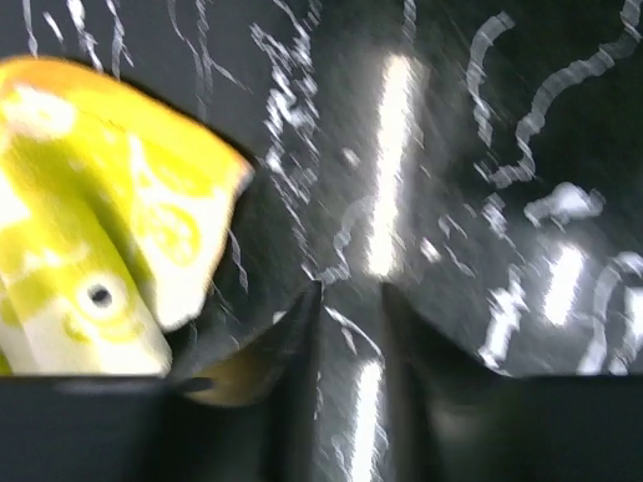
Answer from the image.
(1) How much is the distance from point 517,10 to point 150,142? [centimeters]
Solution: 16.4 centimeters
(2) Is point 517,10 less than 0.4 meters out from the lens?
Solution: yes
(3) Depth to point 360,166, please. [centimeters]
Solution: 19.3 centimeters
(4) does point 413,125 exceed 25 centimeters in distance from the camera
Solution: no
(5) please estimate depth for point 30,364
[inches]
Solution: 12.0 inches
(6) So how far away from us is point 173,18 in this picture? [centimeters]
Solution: 20.8 centimeters
